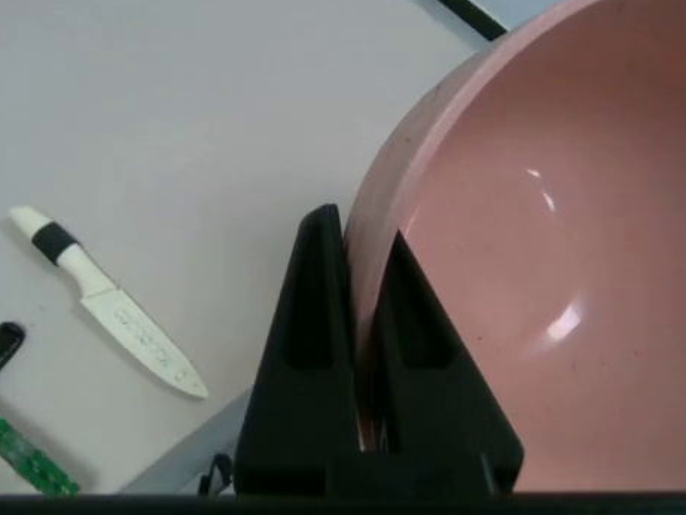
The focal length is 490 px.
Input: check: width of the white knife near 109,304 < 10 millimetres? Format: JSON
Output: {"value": false}
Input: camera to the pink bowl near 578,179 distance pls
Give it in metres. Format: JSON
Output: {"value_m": 0.148}
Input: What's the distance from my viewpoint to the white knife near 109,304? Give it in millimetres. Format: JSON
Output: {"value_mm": 344}
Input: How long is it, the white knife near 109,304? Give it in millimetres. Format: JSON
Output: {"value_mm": 200}
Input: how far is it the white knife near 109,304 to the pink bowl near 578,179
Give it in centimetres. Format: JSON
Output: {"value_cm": 30.5}
